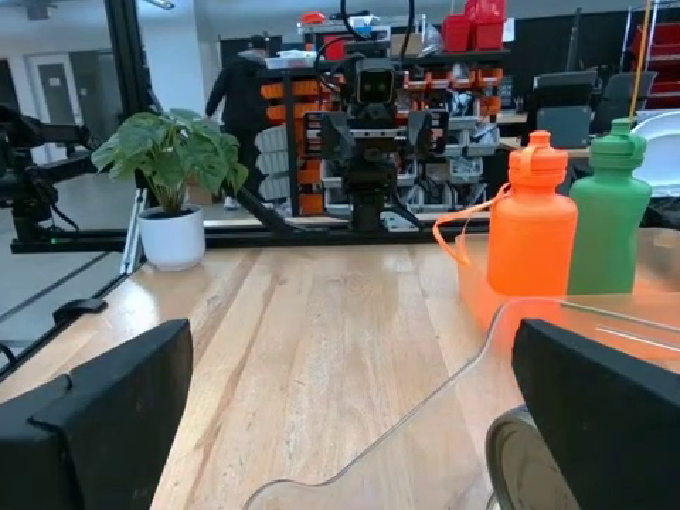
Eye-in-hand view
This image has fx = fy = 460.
Prompt: The bottle at (536, 214) — left of the gripper or not? Answer in JSON.
Response: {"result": false}

Prompt: How much distance separates the camera from the bottle at (536, 214) (m)? Answer in JSON.
Response: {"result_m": 0.405}

